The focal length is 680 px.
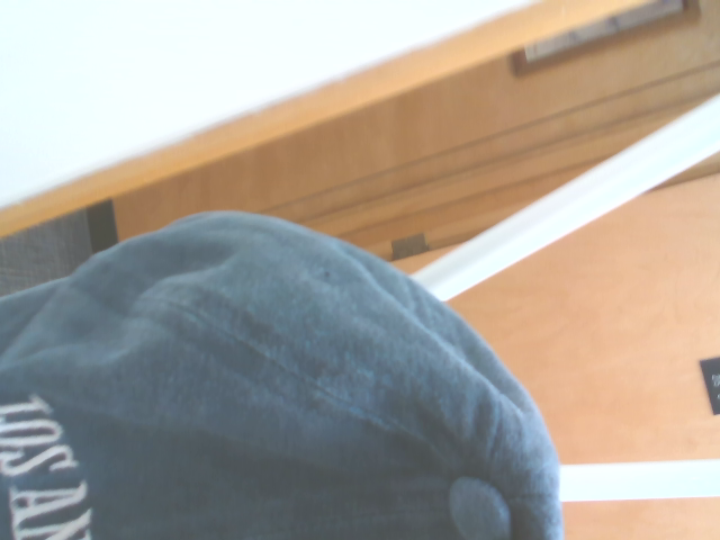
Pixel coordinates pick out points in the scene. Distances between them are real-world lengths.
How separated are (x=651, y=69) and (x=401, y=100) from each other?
568mm

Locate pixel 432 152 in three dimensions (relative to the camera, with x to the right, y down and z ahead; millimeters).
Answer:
(175, -287, 1636)

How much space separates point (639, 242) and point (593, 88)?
1.206 feet

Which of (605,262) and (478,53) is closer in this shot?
(478,53)

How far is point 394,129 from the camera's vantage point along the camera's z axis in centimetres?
167.2

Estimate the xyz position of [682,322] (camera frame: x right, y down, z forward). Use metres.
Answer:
(0.684, 0.107, 1.458)

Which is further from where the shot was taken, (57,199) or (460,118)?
(460,118)

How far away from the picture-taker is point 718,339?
1.434m

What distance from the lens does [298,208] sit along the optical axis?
5.645 feet

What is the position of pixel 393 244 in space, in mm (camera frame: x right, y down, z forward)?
(81, -65, 1640)

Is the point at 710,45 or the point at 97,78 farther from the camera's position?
the point at 710,45

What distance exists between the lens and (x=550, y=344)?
1548 mm

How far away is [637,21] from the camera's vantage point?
154.8cm

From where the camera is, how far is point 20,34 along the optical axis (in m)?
0.384

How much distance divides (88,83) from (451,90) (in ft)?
4.245

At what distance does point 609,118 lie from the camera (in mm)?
1537

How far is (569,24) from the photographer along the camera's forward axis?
55.0 cm

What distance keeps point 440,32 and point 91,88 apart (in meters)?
0.267

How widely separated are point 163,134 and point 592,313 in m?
1.192

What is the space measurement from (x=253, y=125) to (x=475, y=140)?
43.92 inches

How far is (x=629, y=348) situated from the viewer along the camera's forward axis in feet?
4.903
